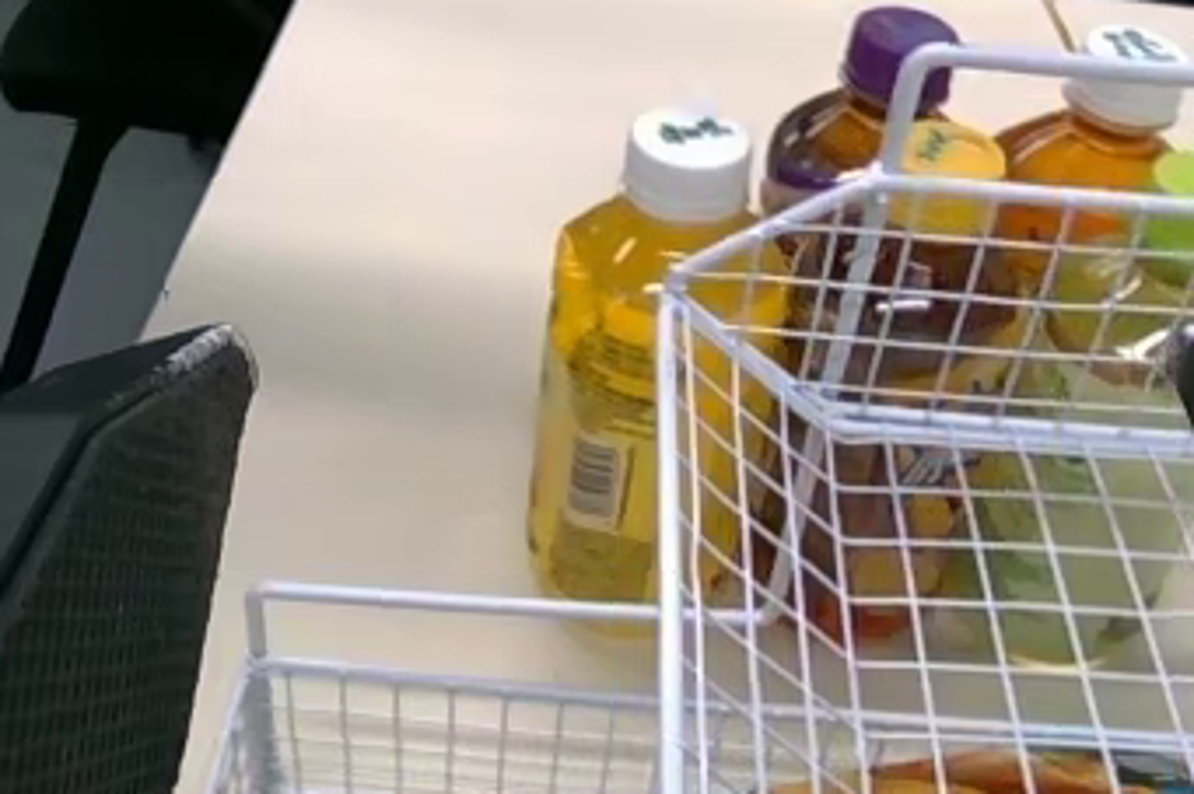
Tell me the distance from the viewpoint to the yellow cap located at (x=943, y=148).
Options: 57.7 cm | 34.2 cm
34.2 cm
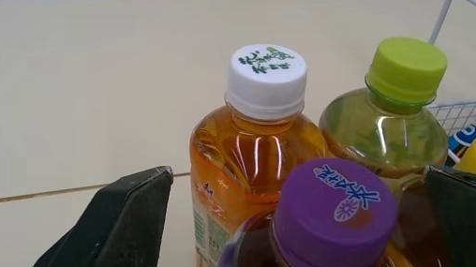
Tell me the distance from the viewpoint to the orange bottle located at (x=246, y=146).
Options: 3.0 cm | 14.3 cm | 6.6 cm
14.3 cm
